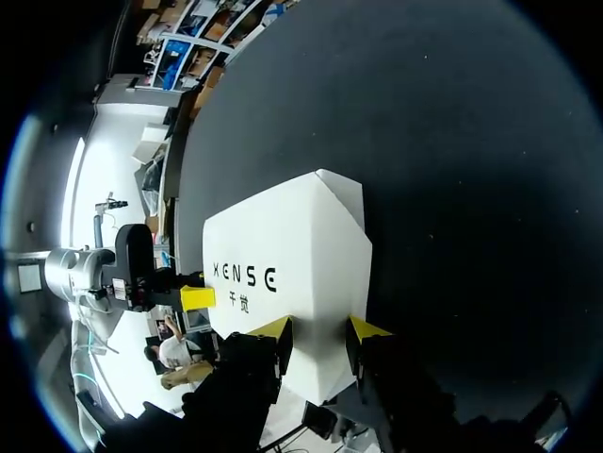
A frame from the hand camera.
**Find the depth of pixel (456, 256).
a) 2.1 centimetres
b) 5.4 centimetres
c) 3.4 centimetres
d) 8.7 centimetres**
d

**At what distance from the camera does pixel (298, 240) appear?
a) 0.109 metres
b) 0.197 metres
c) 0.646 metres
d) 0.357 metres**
a

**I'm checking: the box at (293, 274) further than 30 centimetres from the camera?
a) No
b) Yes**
a

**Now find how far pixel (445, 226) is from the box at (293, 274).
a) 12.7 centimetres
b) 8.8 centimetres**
b

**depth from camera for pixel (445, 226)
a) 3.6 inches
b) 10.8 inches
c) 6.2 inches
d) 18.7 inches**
a

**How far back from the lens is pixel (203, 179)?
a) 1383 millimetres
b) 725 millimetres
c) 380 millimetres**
c

